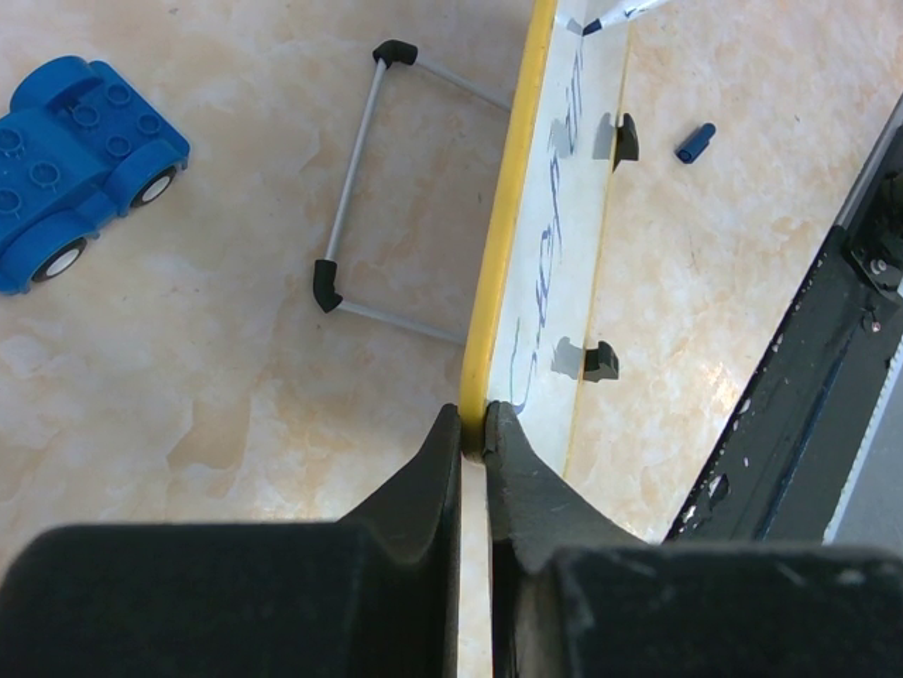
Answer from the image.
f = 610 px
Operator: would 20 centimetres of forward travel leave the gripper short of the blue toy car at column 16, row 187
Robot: no
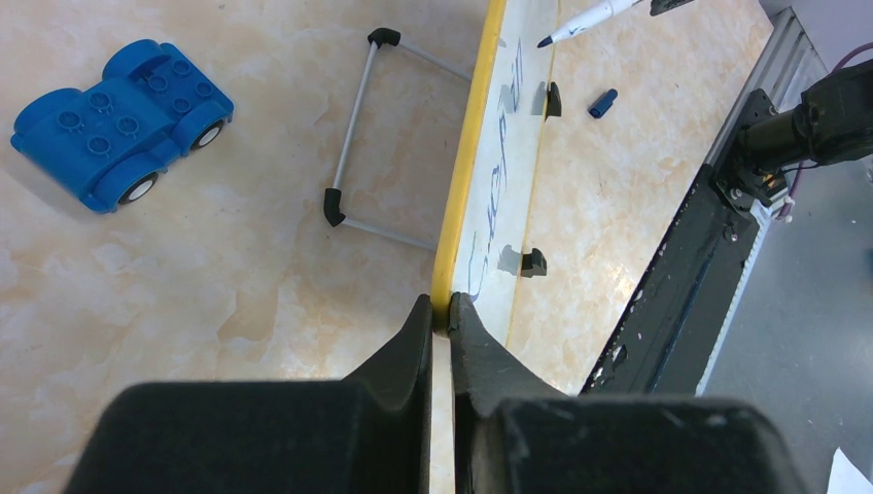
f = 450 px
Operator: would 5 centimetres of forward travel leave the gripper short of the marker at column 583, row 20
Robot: yes
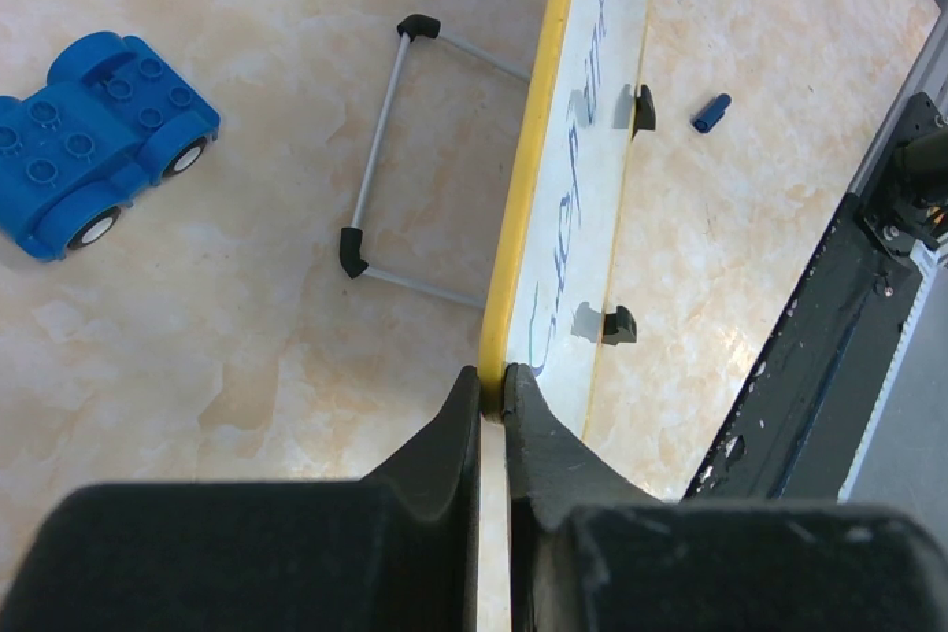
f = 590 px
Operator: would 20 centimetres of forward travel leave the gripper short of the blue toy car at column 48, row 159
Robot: no
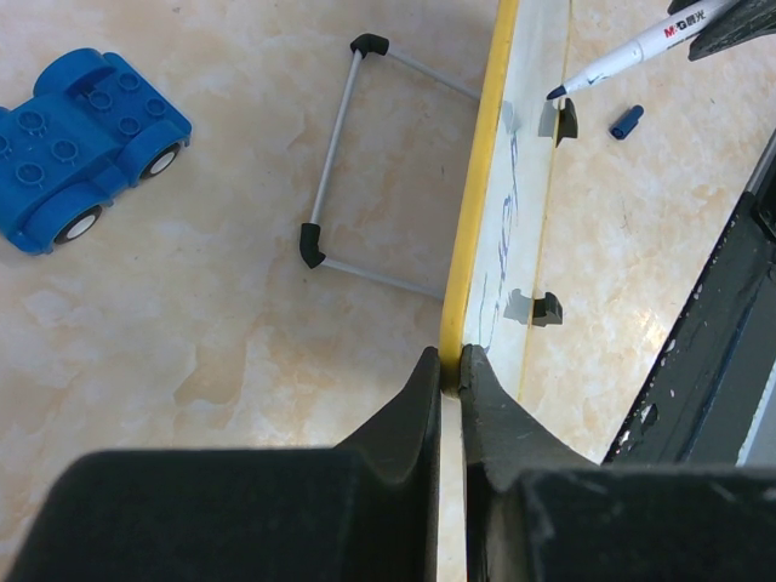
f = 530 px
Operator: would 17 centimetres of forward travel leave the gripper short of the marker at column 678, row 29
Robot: no
